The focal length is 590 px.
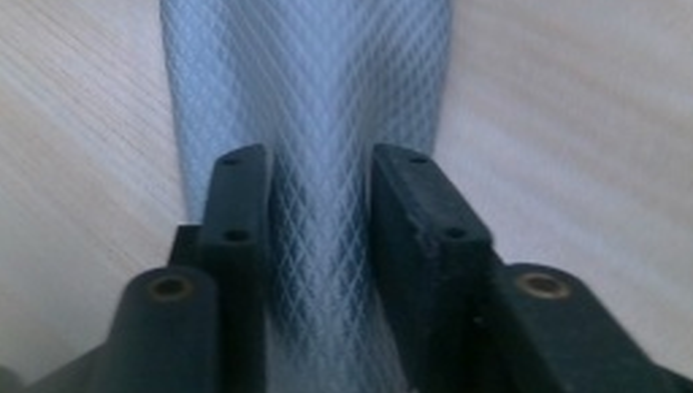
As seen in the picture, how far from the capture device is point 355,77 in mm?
98

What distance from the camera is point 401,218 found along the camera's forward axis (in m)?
0.08

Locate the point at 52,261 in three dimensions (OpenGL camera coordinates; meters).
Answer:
(-0.064, -0.014, -0.122)

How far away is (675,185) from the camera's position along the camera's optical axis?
0.431ft

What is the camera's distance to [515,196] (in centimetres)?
12.9

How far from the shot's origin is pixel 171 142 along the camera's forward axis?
12.9cm

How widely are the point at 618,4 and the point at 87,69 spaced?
124 millimetres

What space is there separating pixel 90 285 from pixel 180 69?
0.164ft

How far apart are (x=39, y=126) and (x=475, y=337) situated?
0.11 meters

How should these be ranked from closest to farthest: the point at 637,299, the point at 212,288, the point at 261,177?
the point at 212,288
the point at 261,177
the point at 637,299

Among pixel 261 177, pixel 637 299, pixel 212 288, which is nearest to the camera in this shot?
pixel 212 288

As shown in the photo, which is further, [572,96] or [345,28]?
[572,96]

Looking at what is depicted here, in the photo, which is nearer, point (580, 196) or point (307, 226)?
point (307, 226)

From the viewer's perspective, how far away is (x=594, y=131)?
0.13m

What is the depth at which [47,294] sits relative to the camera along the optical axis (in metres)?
0.12

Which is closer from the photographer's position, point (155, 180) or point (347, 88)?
point (347, 88)

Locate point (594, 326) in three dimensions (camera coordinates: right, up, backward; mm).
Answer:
(25, -13, -65)

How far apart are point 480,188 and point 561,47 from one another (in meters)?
0.04

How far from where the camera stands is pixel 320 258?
0.297 feet

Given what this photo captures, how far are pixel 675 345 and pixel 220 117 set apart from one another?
0.10 metres

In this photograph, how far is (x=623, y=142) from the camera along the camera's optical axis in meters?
0.13

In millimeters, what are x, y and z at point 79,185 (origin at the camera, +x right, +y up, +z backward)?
(-60, 2, -125)
